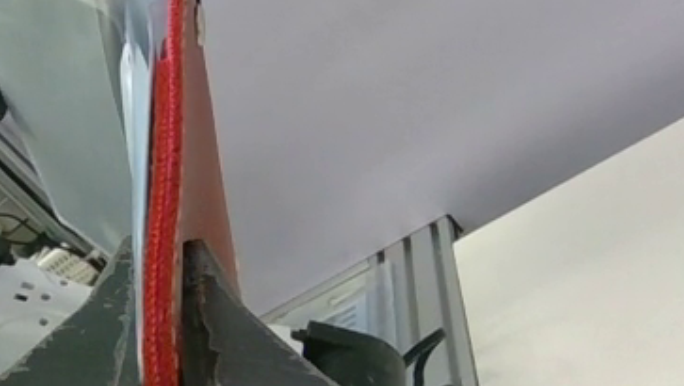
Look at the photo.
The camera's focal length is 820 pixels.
**I want to know how far the surface at (x=409, y=4) is from the surface at (x=547, y=117). Roughly is fine.**
0.16 metres

**Estimate how far from the lens the surface at (x=618, y=176) is. Roughly is fine.**
0.69 metres

**I'm wondering how far the surface at (x=351, y=78) is from the surface at (x=618, y=176). Roughly is fine.**
0.23 metres

**Can you tell how far the surface at (x=602, y=302) is from the camera? Roughly is fine.**
0.61 metres

